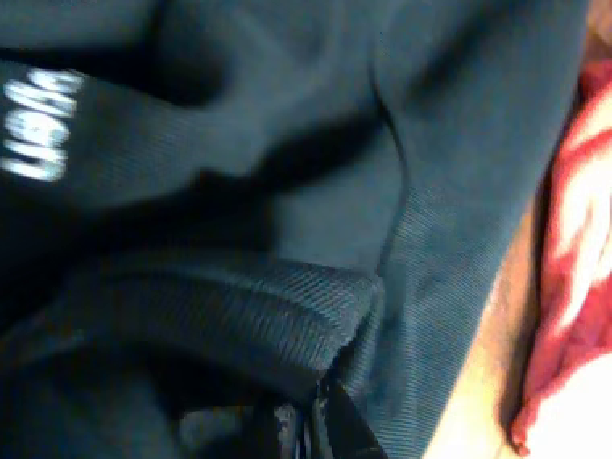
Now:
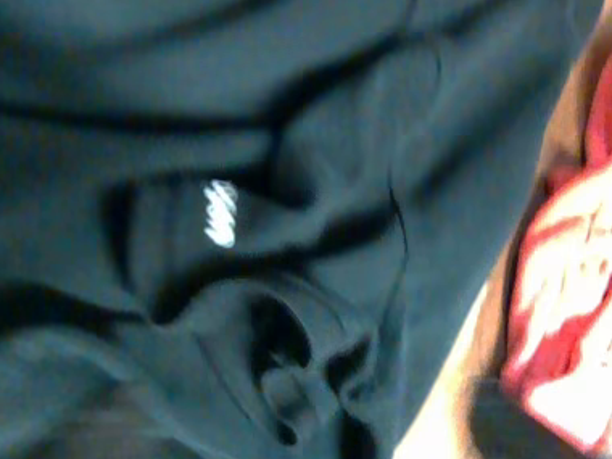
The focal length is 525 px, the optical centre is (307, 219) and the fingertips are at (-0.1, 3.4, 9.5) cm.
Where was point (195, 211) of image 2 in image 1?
out of view
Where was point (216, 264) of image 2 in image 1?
[33, 220]
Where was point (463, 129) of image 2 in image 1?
out of view
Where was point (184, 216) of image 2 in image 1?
out of view
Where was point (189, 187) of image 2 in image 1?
out of view
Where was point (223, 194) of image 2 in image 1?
[53, 90]
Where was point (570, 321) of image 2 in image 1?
out of view
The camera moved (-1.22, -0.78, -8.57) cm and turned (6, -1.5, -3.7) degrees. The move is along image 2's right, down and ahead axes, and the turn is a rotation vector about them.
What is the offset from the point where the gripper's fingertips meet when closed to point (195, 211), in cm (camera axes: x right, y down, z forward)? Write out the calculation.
Match in image 1: out of view, so can't triangulate
Depth by eye ≈ 17.5 cm
Right of the camera = (x - centre x) × depth / focal length = (195 - 307) × 17.5 / 525 = -3.7 cm
Down from the camera = (y - centre y) × depth / focal length = (211 - 219) × 17.5 / 525 = -0.3 cm
Offset = (right, down, depth) - fingertips = (-3.7, -0.3, 17.5) - (-0.1, 3.4, 9.5) = (-3.6, -3.7, 8.0) cm
Would the fingertips close on that exact spot? no
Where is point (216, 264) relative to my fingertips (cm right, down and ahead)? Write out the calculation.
Match in image 1: (33, 220)
Lens distortion: small
Corrected for the turn = (33, 220) rotated by (-6, 1.5, 3.7) degrees = (48, 258)
Shift in x = 48 - 216 = -168 px
Pixels from centre = 48 - 307 = -259 px
Depth = (focal length × move right - pixels from centre × move ahead) / shift = (525 × (-1.22) - (-259) × (-8.57)) / (-168) = (-640.5 - 2219.63) / (-168) = -2860.13 / (-168) = 17.0 cm
Right of the camera = (x - centre x) × depth / focal length = (216 - 307) × 17.0 / 525 = -2.9 cm
Down from the camera = (y - centre y) × depth / focal length = (264 - 219) × 17.0 / 525 = 1.5 cm
Offset = (right, down, depth) - fingertips = (-2.9, 1.5, 17.0) - (-0.1, 3.4, 9.5) = (-2.8, -1.9, 7.5) cm
Would the fingertips close on that exact spot? no
